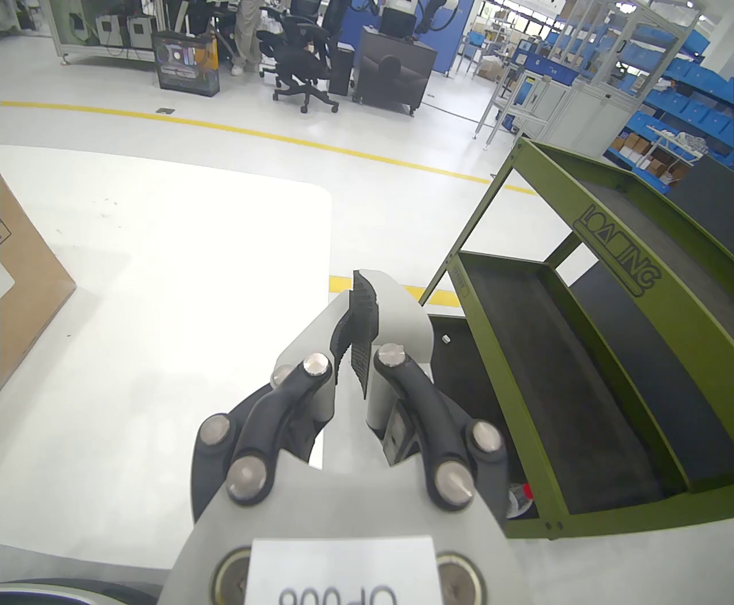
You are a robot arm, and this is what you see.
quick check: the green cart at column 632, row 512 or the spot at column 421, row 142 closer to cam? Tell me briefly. The closer one is the green cart at column 632, row 512.
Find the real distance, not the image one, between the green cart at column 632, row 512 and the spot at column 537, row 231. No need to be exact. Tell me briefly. Straight line: 2.3 m.
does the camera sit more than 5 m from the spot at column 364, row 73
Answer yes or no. No
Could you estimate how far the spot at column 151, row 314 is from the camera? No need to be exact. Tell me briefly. Looks like 0.3 m.
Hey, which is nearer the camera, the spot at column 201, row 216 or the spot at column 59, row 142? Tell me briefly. The spot at column 201, row 216, it seems.
